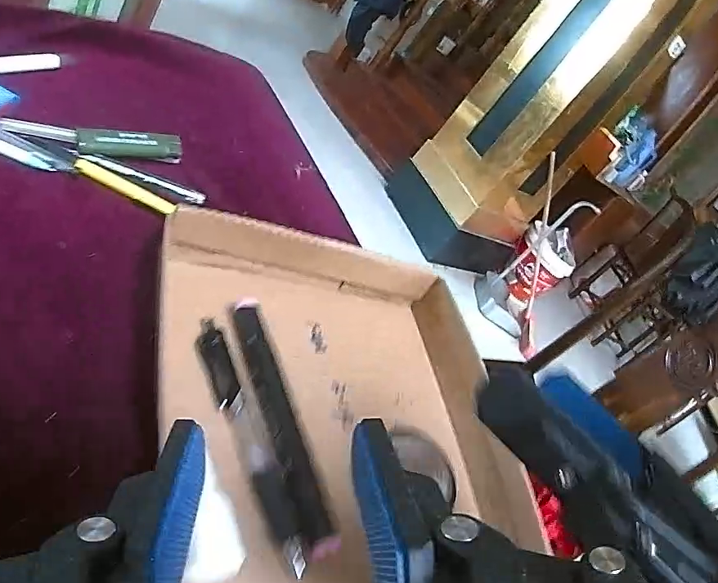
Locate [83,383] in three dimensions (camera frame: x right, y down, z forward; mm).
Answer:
(-130, 44, 211)

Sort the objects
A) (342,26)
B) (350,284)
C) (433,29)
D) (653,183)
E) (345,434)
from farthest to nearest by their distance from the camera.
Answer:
1. (342,26)
2. (433,29)
3. (653,183)
4. (350,284)
5. (345,434)

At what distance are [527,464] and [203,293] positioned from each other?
0.217 metres

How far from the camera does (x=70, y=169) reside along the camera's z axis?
28.6cm

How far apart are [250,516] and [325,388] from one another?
94 millimetres

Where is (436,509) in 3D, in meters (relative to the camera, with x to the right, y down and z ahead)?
(0.016, 0.041, 0.090)

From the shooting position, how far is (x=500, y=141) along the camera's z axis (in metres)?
1.957

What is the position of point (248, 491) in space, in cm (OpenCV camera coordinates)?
(-5.0, 9.5, 22.1)

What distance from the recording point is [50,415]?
0.625ft

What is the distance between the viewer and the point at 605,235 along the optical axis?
2.618m

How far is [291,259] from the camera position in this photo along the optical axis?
32.2 cm

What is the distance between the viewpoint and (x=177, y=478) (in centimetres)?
9.1

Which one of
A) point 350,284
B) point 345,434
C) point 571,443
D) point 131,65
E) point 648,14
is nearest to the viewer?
point 571,443

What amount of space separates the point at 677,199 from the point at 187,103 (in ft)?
9.587

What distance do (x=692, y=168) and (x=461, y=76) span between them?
171.9cm

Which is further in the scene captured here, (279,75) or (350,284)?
(279,75)

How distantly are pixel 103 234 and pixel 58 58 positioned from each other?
217 mm

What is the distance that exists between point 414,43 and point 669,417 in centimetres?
308.9

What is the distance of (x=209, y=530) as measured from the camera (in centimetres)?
17.7

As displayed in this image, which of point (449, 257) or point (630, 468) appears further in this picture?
point (449, 257)

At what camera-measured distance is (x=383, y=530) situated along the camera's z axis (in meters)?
0.087

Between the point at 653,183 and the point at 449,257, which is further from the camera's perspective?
the point at 653,183

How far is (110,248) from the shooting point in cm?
27.3
